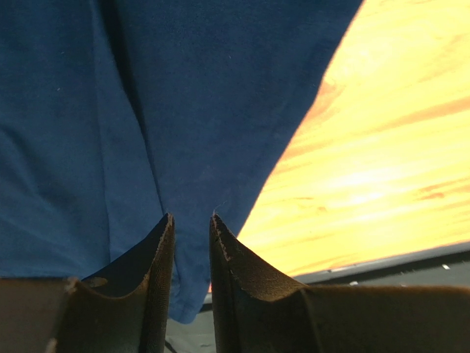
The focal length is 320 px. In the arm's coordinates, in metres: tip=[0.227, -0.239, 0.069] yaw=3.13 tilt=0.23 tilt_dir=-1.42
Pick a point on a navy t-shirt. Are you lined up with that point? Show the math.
Navy t-shirt: pixel (95, 111)
Going straight down, the gripper lands at: (195, 153)
Error right in the picture ≈ -0.057 m
Error up in the picture ≈ 0.026 m
Picture right, in the arm's axes = (cos(yaw), sin(yaw)) = (cos(3.13), sin(3.13)) = (-1.000, 0.012)
Picture up, in the arm's axes = (-sin(yaw), cos(yaw)) = (-0.012, -1.000)
Move = error right × picture right + error up × picture up = -0.057 × (-1.000, 0.012) + 0.026 × (-0.012, -1.000) = (0.057, -0.027) m
Target = tip + move = (0.227, -0.239) + (0.057, -0.027) = (0.284, -0.266) m
Distance to move = √(0.057² + (-0.027)²) = 0.063 m
Lined up (within 0.02 m)? 0.063 ≥ 0.02, so no
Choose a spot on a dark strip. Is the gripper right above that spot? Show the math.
Dark strip: pixel (406, 267)
Going straight down, the gripper lands at: (195, 153)
Error right in the picture ≈ 0.176 m
Error up in the picture ≈ -0.109 m
Picture right, in the arm's axes = (cos(yaw), sin(yaw)) = (cos(3.13), sin(3.13)) = (-1.000, 0.012)
Picture up, in the arm's axes = (-sin(yaw), cos(yaw)) = (-0.012, -1.000)
Move = error right × picture right + error up × picture up = 0.176 × (-1.000, 0.012) + (-0.109) × (-0.012, -1.000) = (-0.175, 0.111) m
Target = tip + move = (0.227, -0.239) + (-0.175, 0.111) = (0.052, -0.128) m
Distance to move = √((-0.175)² + 0.111²) = 0.207 m
Lined up (within 0.02 m)? 0.207 ≥ 0.02, so no
